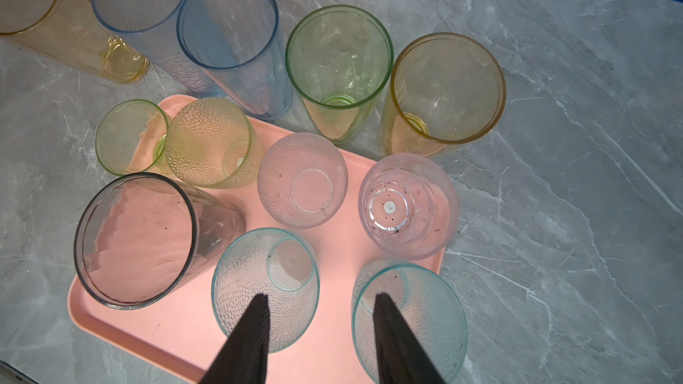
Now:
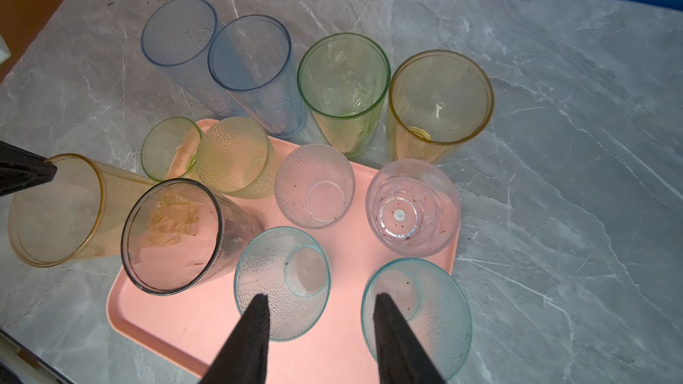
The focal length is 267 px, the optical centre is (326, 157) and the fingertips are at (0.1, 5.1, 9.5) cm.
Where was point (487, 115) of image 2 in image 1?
[498, 112]
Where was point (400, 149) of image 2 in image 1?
[395, 141]
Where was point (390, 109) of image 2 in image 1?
[391, 97]
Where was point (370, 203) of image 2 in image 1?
[361, 197]
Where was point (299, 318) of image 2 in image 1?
[284, 316]
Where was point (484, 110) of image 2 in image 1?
[494, 106]
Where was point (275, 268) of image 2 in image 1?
[257, 263]
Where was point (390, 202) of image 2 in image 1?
[380, 193]
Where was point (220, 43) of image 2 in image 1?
[192, 7]
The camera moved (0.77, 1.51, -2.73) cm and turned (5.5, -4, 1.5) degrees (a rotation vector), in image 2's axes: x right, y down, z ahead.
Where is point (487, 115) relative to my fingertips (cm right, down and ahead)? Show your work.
Match in image 1: (498, 112)
Lens distortion: small
With the camera's turn undone = (498, 112) rotated by (-5.5, 4, -1.5) degrees = (522, 132)
Shift in x = 522 − 487 = 35 px
Pixels from centre = 522 − 326 = 196 px
Depth = (focal length × move right − pixels from centre × move ahead) ÷ shift = (267 × 0.77 − 196 × (-2.73)) ÷ 35 = (205.59 − (-535.08)) ÷ 35 = 740.67 ÷ 35 = 21.2 cm
Right of the camera ≈ 12.8 cm
Down from the camera ≈ -3.1 cm
From the fingertips = (right, down, depth) − fingertips = (12.8, -3.1, 21.2) − (0.1, 5.1, 9.5) = (12.7, -8.2, 11.7) cm
Between the fingers? no
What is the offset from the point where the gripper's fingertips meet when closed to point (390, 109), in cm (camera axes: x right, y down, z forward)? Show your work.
Match in image 1: (391, 97)
Lens distortion: small
With the camera's turn undone = (391, 97) rotated by (-5.5, 4, -1.5) degrees = (409, 121)
Shift in x = 409 − 390 = 19 px
Pixels from centre = 409 − 326 = 83 px
Depth = (focal length × move right − pixels from centre × move ahead) ÷ shift = (267 × 0.77 − 83 × (-2.73)) ÷ 19 = (205.59 − (-226.59)) ÷ 19 = 432.18 ÷ 19 = 22.7 cm
Right of the camera ≈ 5.5 cm
Down from the camera ≈ -3.9 cm
From the fingertips = (right, down, depth) − fingertips = (5.5, -3.9, 22.7) − (0.1, 5.1, 9.5) = (5.4, -9.0, 13.2) cm
Between the fingers? no
